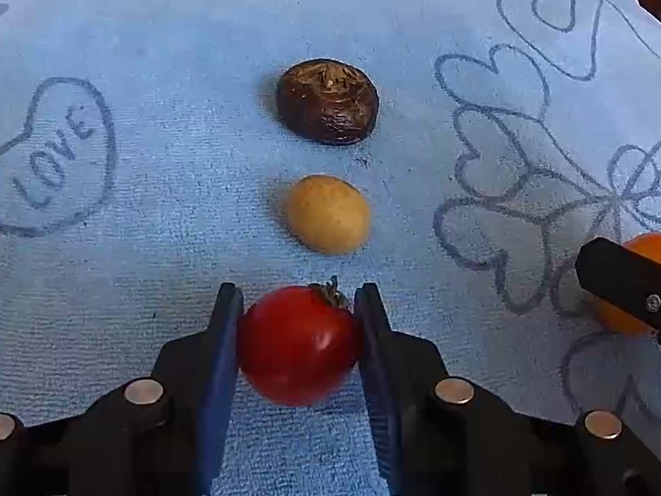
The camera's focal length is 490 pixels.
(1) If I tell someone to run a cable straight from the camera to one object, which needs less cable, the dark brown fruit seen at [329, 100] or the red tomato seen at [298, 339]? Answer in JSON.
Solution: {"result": "the red tomato"}
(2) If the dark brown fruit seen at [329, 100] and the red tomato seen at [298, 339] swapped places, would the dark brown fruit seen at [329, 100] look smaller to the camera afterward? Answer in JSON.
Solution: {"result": "no"}
